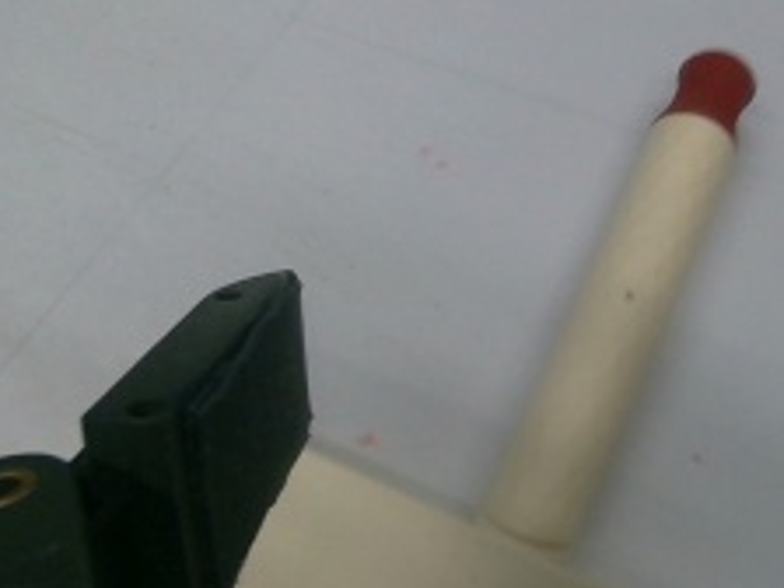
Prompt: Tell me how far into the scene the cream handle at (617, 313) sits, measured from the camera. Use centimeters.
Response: 17.8

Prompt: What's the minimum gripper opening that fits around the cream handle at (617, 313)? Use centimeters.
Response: 2.3

